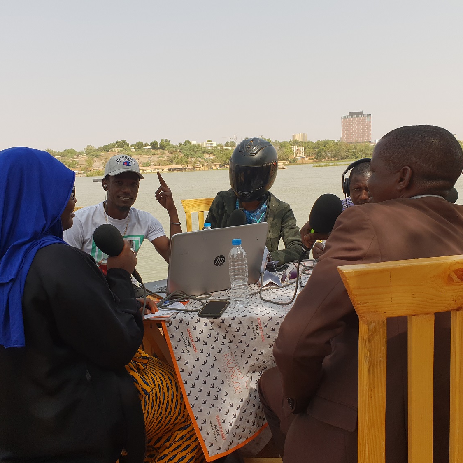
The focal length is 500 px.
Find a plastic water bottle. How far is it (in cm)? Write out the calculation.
Position in the image: (238, 275)
Endpoints: (236, 239), (240, 306)
Size in pixels = sqrt((240 - 236)^2 + (306 - 239)^2) = 67 px
Physical size ≈ 23.1 cm
Distance = focal length * physical size / size in pixels = 500 * 23.1 / 67 = 172.4 cm
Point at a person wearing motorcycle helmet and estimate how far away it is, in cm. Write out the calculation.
Position in the image: (257, 198)
Endpoints: (236, 145), (286, 261)
Size in pixels = sqrt((286 - 236)^2 + (261 - 145)^2) = 126 px
Physical size ≈ 62.8 cm
Distance = focal length * physical size / size in pixels = 500 * 62.8 / 126 = 249.2 cm
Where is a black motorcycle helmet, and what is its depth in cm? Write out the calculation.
Position in the image: (252, 169)
Endpoints: (246, 202), (259, 138)
Size in pixels = sqrt((259 - 246)^2 + (202 - 138)^2) = 65 px
Physical size ≈ 32.2 cm
Distance = focal length * physical size / size in pixels = 500 * 32.2 / 65 = 247.7 cm
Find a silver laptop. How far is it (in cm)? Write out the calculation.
Position in the image: (212, 258)
Endpoints: (168, 275), (266, 237)
Size in pixels = sqrt((266 - 168)^2 + (275 - 237)^2) = 105 px
Physical size ≈ 34.9 cm
Distance = focal length * physical size / size in pixels = 500 * 34.9 / 105 = 166.2 cm
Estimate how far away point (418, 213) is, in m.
1.134
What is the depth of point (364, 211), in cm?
111.0
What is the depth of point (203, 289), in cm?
171.8
